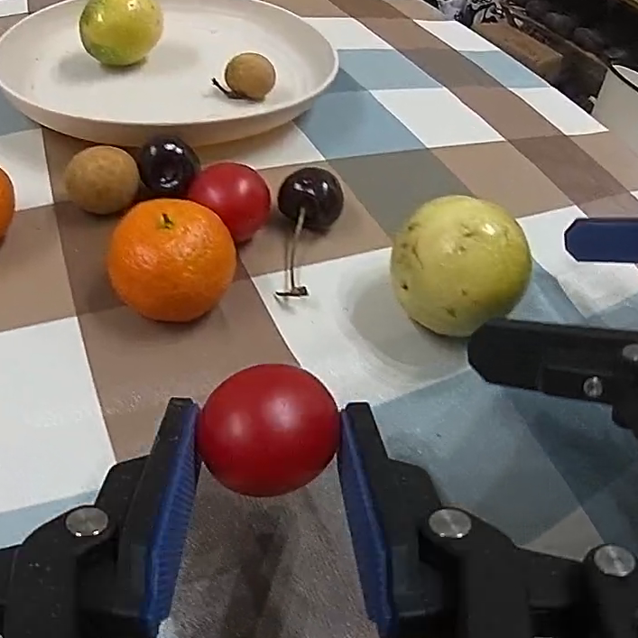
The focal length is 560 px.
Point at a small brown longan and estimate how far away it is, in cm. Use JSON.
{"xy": [100, 180], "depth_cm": 23.8}
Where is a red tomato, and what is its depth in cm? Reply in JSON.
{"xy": [271, 421], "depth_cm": 11.3}
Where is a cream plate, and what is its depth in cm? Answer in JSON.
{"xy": [45, 70], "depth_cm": 34.5}
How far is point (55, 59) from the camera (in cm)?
35.8
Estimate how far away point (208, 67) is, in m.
0.368
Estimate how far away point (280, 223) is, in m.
0.267
